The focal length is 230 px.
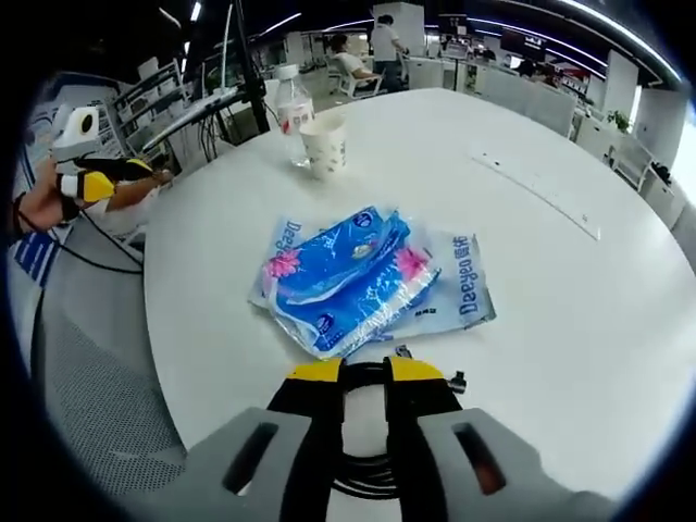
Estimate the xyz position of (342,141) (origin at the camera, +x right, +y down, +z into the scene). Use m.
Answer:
(-0.024, -0.155, 0.289)

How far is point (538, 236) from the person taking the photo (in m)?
0.233

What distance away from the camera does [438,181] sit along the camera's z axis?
311mm

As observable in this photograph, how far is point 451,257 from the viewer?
209 mm

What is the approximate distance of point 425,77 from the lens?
2.676 m

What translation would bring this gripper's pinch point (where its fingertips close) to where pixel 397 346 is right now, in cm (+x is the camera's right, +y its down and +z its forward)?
(1.9, 1.8, 4.5)

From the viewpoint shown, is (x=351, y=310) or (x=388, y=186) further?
(x=388, y=186)

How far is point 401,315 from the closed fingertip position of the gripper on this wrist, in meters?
0.055

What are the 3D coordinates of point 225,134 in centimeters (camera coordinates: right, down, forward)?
(-91.6, -82.3, 122.1)

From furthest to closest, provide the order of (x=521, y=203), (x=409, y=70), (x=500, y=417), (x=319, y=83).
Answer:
1. (x=319, y=83)
2. (x=409, y=70)
3. (x=521, y=203)
4. (x=500, y=417)

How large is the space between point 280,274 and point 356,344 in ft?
0.293

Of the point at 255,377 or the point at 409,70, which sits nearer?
the point at 255,377

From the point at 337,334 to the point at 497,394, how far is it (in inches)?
5.59

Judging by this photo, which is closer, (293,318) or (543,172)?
(293,318)

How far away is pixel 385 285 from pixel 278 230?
12.4cm

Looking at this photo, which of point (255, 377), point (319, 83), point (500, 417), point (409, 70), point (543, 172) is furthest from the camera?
point (319, 83)

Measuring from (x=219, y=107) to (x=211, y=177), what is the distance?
0.594 feet

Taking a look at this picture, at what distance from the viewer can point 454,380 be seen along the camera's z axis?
0.460 ft

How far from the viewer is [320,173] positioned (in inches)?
12.50

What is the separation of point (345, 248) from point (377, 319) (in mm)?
74

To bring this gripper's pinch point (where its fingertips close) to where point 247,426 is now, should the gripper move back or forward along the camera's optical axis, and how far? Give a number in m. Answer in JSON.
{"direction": "back", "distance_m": 0.080}

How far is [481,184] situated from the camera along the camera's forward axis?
30.3 cm

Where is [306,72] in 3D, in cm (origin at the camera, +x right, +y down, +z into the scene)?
(-115.4, -393.6, 371.3)

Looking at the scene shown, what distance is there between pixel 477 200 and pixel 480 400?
24.7 centimetres

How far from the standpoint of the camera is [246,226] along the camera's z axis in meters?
0.281

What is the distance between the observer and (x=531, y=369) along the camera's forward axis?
142mm

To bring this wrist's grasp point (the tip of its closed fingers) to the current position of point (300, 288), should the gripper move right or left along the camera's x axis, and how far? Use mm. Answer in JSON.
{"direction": "left", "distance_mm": 58}
